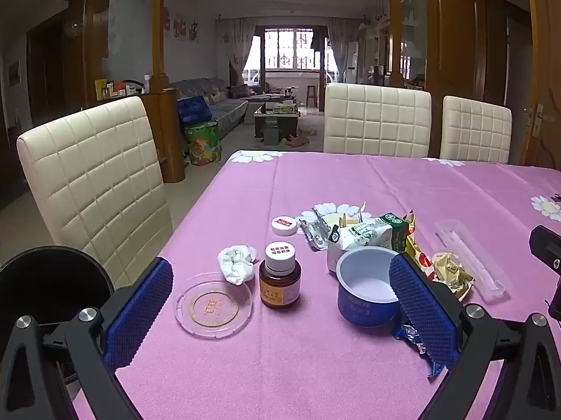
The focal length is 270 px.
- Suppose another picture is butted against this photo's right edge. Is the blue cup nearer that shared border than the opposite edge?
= yes
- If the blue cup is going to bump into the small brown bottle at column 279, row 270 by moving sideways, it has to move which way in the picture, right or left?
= left
